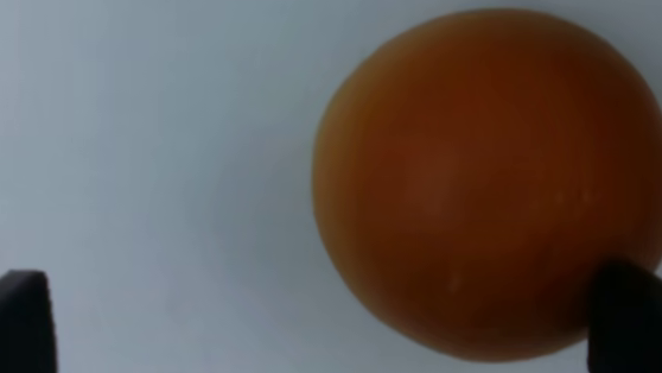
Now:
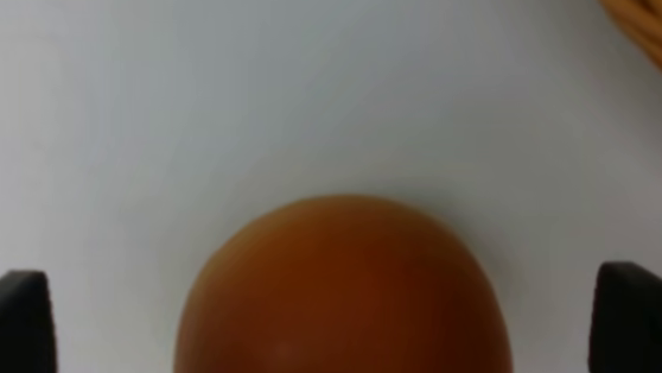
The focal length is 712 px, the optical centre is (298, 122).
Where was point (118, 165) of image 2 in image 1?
[220, 12]
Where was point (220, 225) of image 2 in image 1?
[328, 67]
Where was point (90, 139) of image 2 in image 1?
out of view
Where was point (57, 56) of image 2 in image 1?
out of view
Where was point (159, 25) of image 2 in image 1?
out of view
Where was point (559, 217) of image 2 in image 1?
out of view
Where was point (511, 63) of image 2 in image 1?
out of view
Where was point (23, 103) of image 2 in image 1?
out of view
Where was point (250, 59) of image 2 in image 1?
out of view
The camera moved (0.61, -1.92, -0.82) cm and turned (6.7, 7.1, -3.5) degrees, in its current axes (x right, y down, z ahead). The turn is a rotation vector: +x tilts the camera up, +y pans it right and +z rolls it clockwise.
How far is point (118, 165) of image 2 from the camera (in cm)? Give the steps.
Same point in image 1: (220, 12)
Lens distortion: small
With the camera's turn undone = (220, 12) rotated by (-6.7, -7.1, 3.5) degrees = (135, 87)
Disparity in y = 87 - 165 = -78 px
Pixels from centre = 87 - 122 = -35 px
Depth = (focal length · move down - pixels from centre · move ahead) / disparity = (712 · (-1.92) - (-35) · (-0.82)) / (-78) = (-1367.04 - 28.7) / (-78) = -1395.74 / (-78) = 17.9 cm
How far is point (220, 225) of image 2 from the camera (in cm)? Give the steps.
Same point in image 1: (328, 67)
Lens distortion: small
With the camera's turn undone = (328, 67) rotated by (-6.7, -7.1, 3.5) degrees = (240, 150)
Disparity in y = 150 - 225 = -75 px
Pixels from centre = 150 - 122 = 28 px
Depth = (focal length · move down - pixels from centre · move ahead) / disparity = (712 · (-1.92) - 28 · (-0.82)) / (-75) = (-1367.04 - (-22.96)) / (-75) = -1344.08 / (-75) = 17.9 cm
